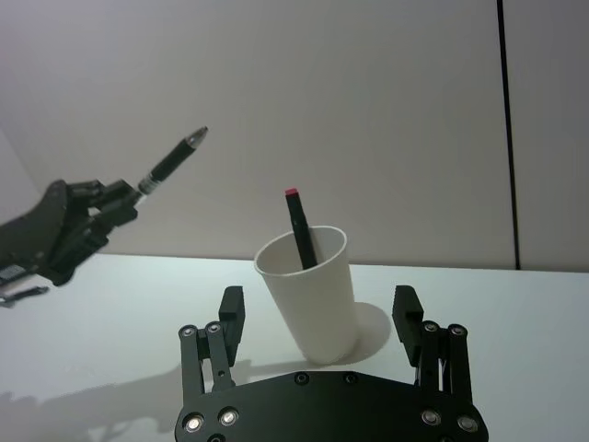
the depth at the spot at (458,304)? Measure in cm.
37.0
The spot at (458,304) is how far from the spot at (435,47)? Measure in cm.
25.3
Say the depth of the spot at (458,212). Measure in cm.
40.0
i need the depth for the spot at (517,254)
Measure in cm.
39.1
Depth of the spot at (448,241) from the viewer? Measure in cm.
42.2
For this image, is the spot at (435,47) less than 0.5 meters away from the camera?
Yes
